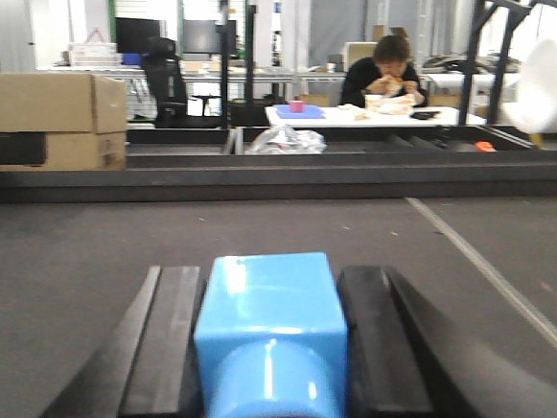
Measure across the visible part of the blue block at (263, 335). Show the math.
Real size ≈ 2.7 cm
Opposite edges: (194, 335), (346, 335)
Size in the image = 346 - 194 = 152 px
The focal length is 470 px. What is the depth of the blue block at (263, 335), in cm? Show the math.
Depth = focal length × real size / size in the image = 470 × 2.7 / 152 = 8.3 cm
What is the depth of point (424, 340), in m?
0.08
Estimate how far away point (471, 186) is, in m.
1.09
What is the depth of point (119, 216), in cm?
99.5
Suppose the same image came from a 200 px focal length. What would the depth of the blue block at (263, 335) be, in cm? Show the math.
Depth = focal length × real size / size in the image = 200 × 2.7 / 152 = 3.6 cm
